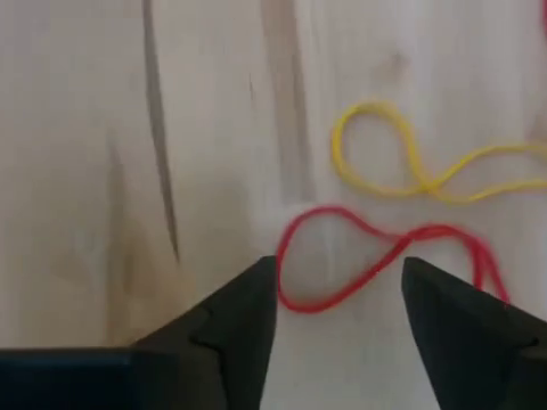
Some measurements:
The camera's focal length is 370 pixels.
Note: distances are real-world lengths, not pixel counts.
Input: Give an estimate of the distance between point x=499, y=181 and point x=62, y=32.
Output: Around 0.15m.
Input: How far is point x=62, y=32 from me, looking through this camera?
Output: About 0.11m.
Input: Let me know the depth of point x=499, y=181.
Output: It's about 0.13m away.
